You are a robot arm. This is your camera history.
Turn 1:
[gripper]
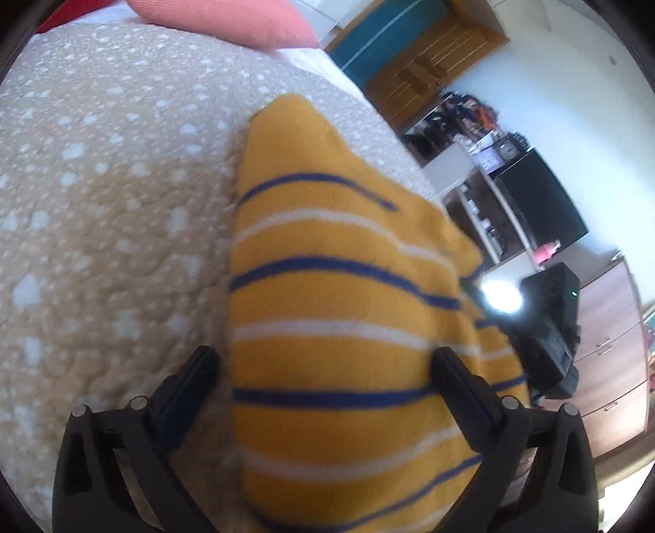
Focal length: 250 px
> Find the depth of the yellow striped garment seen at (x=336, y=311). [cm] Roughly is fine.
8 centimetres
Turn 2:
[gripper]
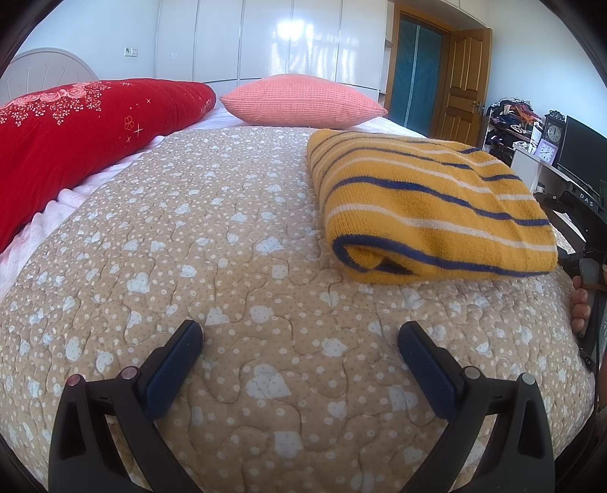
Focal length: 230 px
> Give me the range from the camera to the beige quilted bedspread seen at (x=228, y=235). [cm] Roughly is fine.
16 centimetres
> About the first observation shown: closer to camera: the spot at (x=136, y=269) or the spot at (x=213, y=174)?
the spot at (x=136, y=269)
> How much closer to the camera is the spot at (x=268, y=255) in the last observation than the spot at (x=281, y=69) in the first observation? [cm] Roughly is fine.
17 centimetres
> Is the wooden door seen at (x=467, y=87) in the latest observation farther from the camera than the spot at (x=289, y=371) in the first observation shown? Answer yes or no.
yes
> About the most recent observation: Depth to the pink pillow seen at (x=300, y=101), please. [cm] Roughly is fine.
44 centimetres
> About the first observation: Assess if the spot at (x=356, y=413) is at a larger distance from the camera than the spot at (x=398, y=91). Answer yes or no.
no
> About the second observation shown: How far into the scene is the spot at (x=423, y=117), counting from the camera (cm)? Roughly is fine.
234 centimetres
